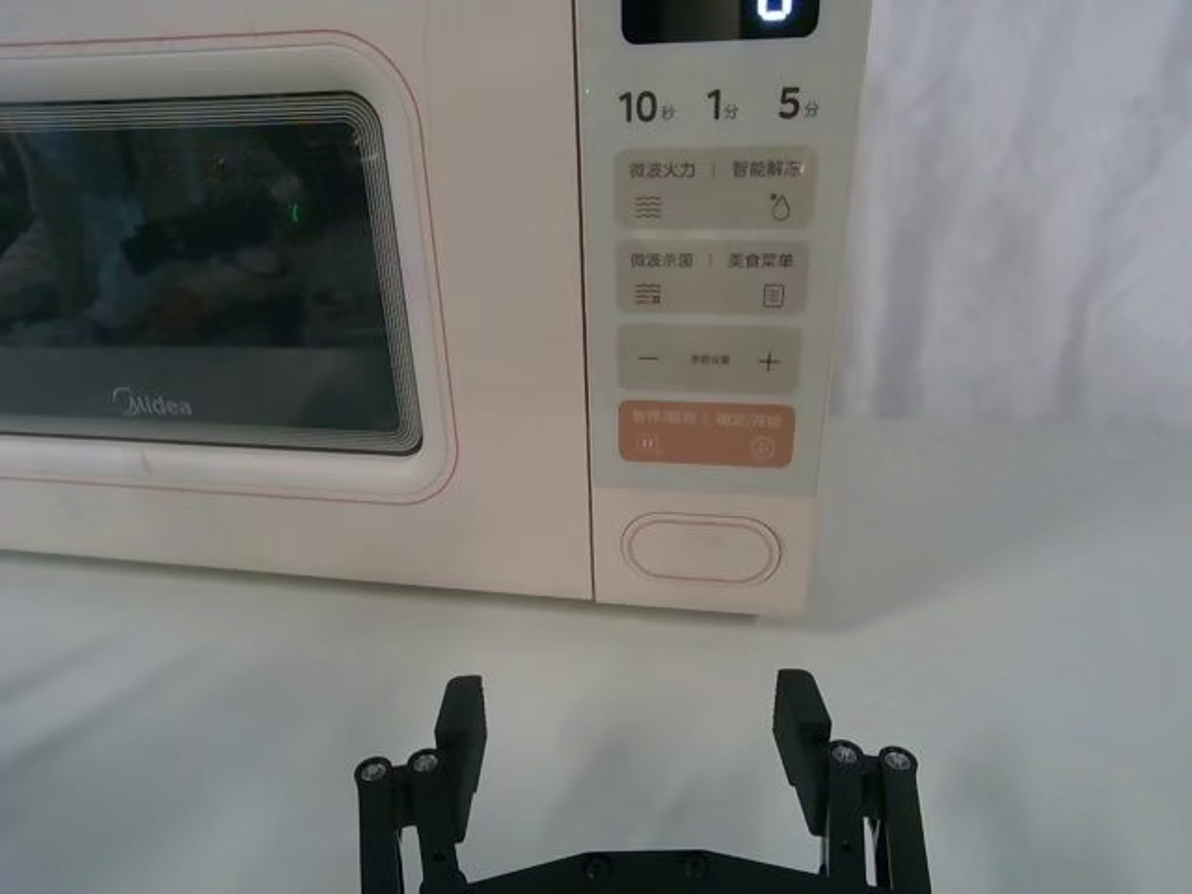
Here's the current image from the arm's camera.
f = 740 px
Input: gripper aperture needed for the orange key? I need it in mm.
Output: 22 millimeters.
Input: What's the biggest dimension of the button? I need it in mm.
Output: 57 millimeters.
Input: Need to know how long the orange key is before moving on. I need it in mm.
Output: 59 millimeters.
